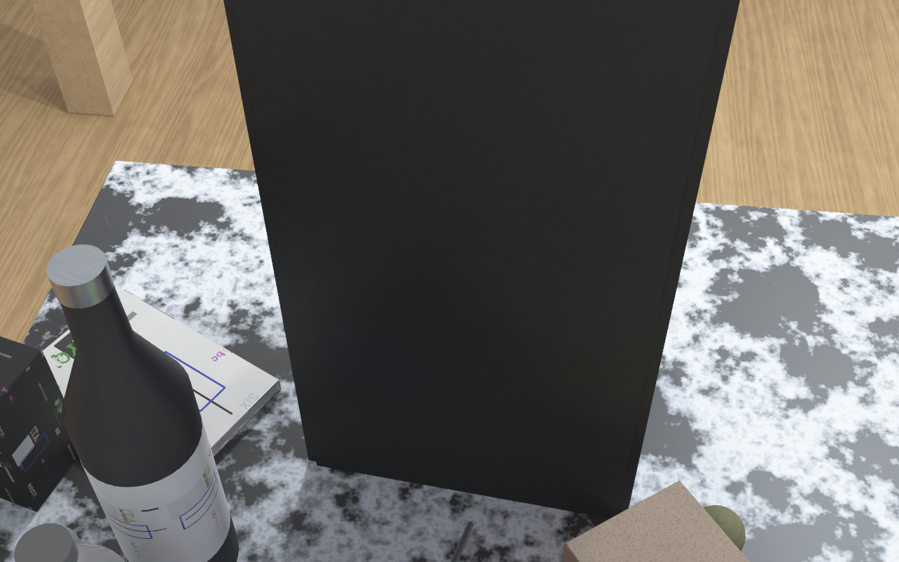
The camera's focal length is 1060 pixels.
How far back from the lens is the bottle at (137,426)?
Roughly 60.2 cm
Please report how much more distance separates the camera from the spot at (242,424) than from the spot at (452,386).
Roughly 13.5 cm
Taking the spot at (694,213) as the closer one, how much farther is the spot at (247,155)?
Roughly 126.7 cm
More than 46 cm between the camera and the spot at (600,536)?
Yes
Which is nearer to us in this shot, the spot at (458,9) or the spot at (715,502)?
The spot at (458,9)
